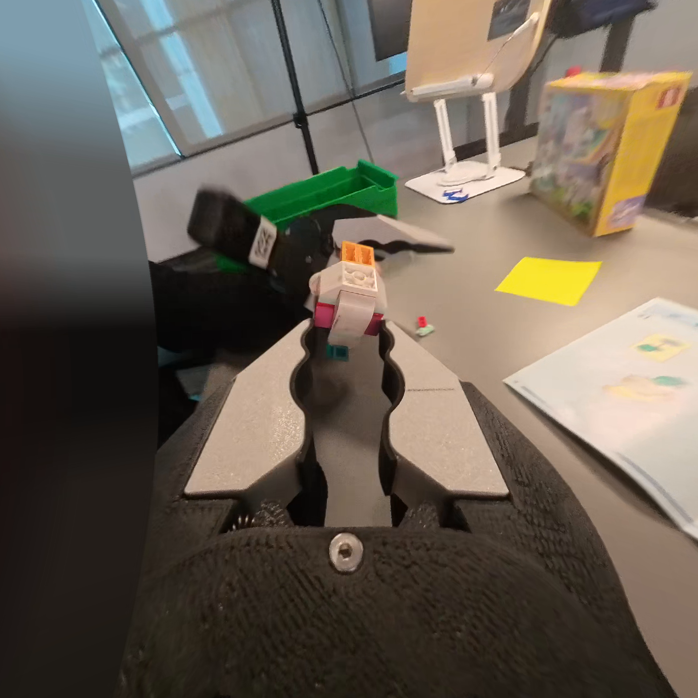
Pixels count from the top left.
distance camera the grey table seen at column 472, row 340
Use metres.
0.293 metres
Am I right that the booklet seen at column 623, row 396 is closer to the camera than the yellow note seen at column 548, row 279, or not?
Yes
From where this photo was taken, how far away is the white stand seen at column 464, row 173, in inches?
25.0 inches
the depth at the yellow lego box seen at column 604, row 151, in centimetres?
32.0 centimetres
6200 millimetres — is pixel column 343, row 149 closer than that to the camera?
Yes
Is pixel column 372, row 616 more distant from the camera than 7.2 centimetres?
No
